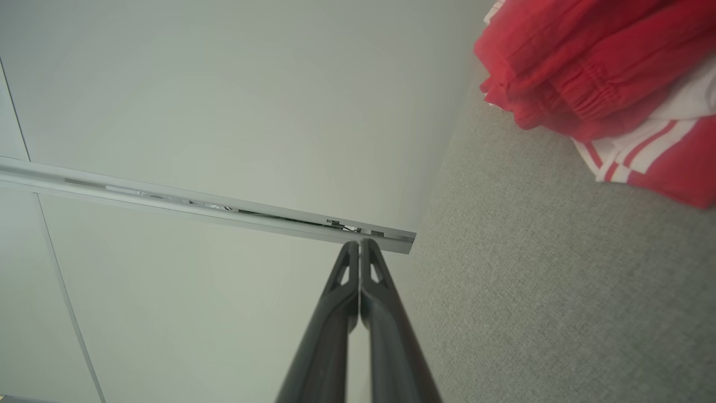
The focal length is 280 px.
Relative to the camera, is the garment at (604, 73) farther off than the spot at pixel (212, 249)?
Nope.
